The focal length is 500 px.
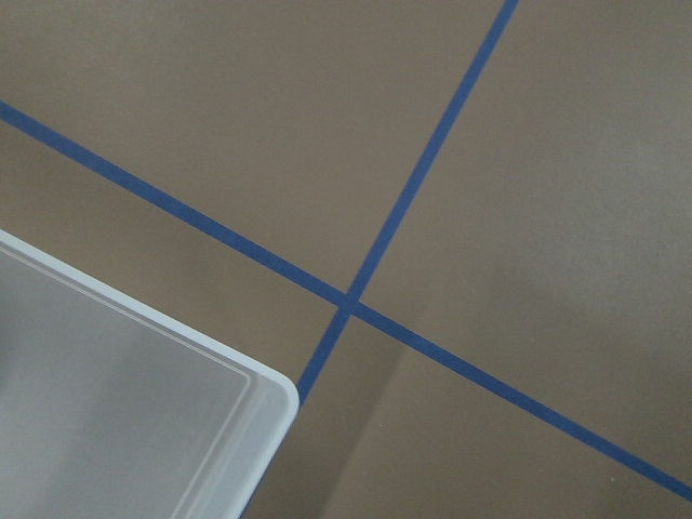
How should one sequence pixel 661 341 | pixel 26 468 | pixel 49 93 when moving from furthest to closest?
pixel 661 341, pixel 49 93, pixel 26 468

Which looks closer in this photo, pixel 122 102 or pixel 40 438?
pixel 40 438

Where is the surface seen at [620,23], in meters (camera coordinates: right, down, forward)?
(0.225, -0.197, 0.412)

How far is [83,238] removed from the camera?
0.309m

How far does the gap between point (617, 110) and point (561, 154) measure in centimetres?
6.7

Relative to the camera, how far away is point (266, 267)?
332 millimetres

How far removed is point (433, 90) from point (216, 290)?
211 mm

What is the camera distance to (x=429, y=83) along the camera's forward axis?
370 mm

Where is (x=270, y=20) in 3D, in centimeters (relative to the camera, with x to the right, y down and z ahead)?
(-5.2, -16.8, 34.8)

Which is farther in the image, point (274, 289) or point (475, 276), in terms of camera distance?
point (475, 276)

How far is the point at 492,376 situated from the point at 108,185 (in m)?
0.288

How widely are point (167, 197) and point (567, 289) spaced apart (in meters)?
0.293

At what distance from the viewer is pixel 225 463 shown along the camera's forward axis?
306 millimetres

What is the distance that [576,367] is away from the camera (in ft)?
1.228

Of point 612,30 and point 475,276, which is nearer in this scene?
point 475,276

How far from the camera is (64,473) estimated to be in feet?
0.965

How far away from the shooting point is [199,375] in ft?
1.034

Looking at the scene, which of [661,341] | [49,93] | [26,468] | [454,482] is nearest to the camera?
[26,468]

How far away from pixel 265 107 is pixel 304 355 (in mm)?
169

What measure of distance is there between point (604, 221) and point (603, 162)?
0.047 meters

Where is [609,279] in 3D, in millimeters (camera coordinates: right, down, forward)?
(202, 13, 387)

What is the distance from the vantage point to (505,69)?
38.5 cm

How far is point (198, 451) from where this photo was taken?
311 millimetres
